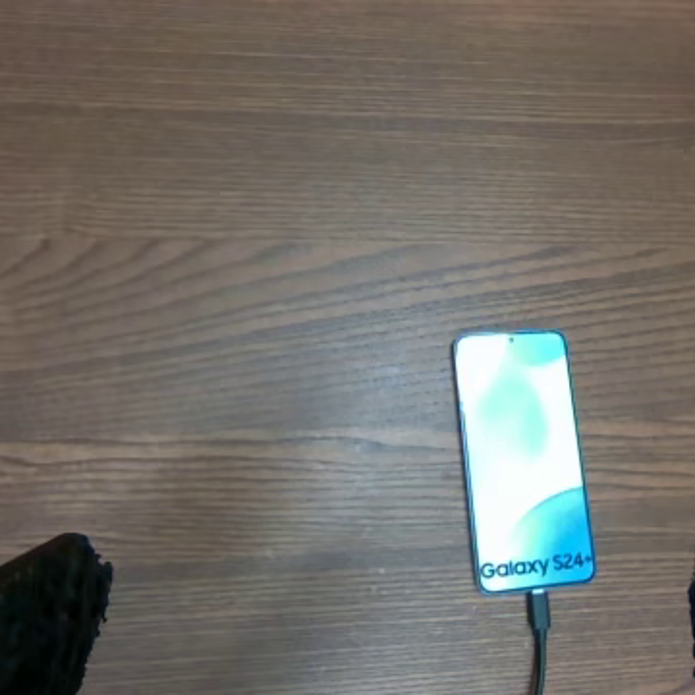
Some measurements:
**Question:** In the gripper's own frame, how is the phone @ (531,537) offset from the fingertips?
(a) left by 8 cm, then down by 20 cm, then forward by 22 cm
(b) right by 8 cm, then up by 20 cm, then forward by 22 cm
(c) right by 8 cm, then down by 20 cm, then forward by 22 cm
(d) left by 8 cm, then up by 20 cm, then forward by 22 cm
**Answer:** c

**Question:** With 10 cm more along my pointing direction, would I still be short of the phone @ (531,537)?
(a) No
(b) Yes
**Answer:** b

